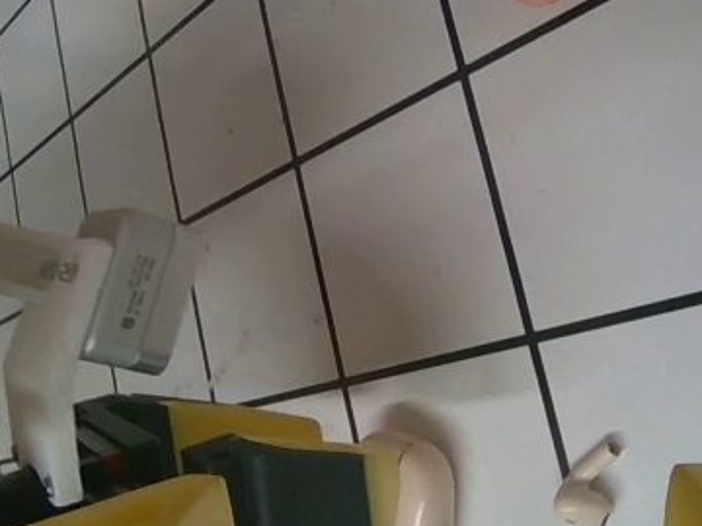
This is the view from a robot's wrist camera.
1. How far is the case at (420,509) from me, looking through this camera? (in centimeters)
28.4 cm
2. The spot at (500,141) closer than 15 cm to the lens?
no
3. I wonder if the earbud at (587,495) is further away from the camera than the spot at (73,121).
no
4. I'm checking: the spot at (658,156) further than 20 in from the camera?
no
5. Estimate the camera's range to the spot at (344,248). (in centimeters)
33.2 cm
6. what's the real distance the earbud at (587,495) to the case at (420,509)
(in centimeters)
6.5 cm
